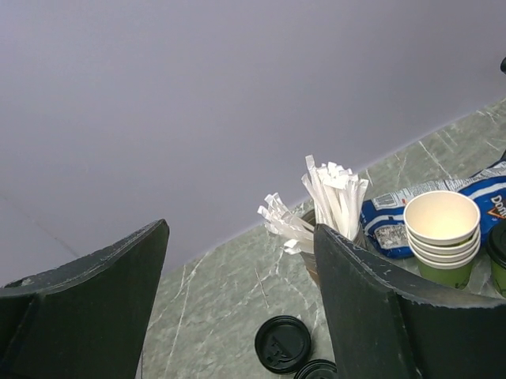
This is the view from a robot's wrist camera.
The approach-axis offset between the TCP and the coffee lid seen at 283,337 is 5.9 cm.
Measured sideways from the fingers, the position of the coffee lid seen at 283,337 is 5.8 cm right.
